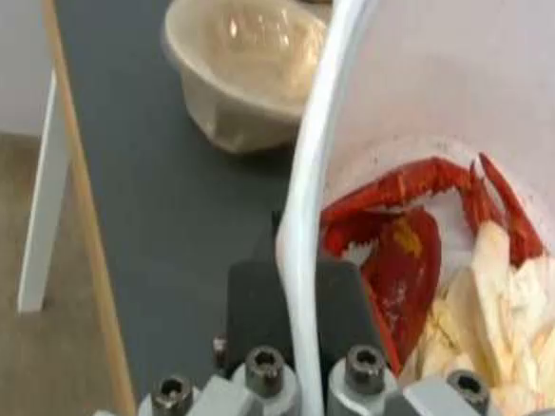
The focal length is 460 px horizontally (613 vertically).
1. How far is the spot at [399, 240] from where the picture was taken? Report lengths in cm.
19.3 cm.
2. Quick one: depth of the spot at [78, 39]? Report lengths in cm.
45.1 cm.
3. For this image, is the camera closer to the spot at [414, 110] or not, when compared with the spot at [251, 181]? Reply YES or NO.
YES.
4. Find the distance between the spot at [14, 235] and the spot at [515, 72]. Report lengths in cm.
123.4 cm.
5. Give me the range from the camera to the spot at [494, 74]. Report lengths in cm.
20.9 cm.
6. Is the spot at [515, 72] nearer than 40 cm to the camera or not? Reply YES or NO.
YES.
